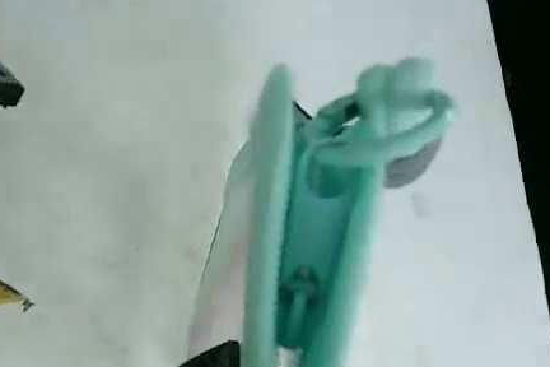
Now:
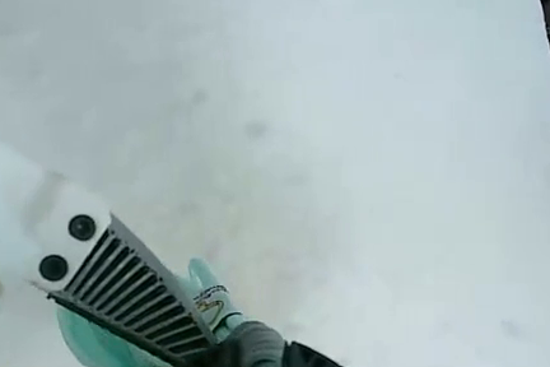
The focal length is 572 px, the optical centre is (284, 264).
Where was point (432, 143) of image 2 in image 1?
[303, 13]
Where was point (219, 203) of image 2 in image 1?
[48, 91]
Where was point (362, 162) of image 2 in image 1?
[221, 37]
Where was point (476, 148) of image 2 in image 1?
[355, 18]
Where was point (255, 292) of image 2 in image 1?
[104, 192]
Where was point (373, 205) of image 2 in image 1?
[239, 88]
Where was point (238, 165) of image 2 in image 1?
[68, 45]
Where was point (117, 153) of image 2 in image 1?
out of view
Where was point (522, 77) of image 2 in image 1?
out of view
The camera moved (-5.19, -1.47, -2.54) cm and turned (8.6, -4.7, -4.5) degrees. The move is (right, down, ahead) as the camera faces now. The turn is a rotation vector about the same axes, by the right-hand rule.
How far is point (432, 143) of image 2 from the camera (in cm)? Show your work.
Same point in image 1: (303, 13)
Lens distortion: small
Without the rotation = (303, 13) rotated by (-8.6, 4.7, 4.5) degrees = (364, 112)
Disparity in x = 364 - 432 = -68 px
Pixels from centre = 364 - 284 = 80 px
Depth = (focal length × move right - pixels from centre × move ahead) / disparity = (572 × (-5.19) - 80 × (-2.54)) / (-68) = (-2968.68 - (-203.2)) / (-68) = -2765.48 / (-68) = 40.7 cm
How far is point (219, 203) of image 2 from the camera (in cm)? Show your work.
Same point in image 1: (48, 91)
Lens distortion: small
Without the rotation = (48, 91) rotated by (-8.6, 4.7, 4.5) degrees = (118, 170)
Disparity in x = 118 - 219 = -101 px
Pixels from centre = 118 - 284 = -166 px
Depth = (focal length × move right - pixels from centre × move ahead) / disparity = (572 × (-5.19) - (-166) × (-2.54)) / (-101) = (-2968.68 - 421.64) / (-101) = -3390.32 / (-101) = 33.6 cm
